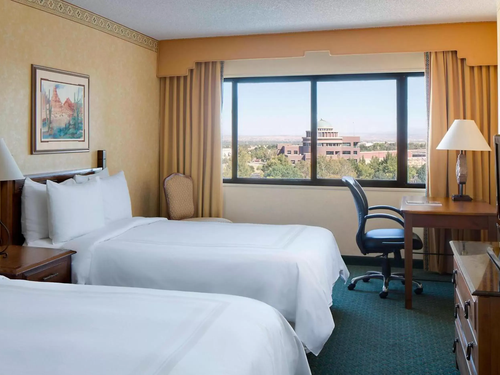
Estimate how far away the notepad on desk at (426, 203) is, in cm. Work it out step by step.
Edge pixels: (405, 202), (441, 203)
Actual size: about 33.2 cm
Size in pixels = sqrt((441 - 405)^2 + (203 - 202)^2) = 36 px
Focal length: about 510 px
Distance = focal length * actual size / size in pixels = 510 * 33.2 / 36 = 470.3 cm
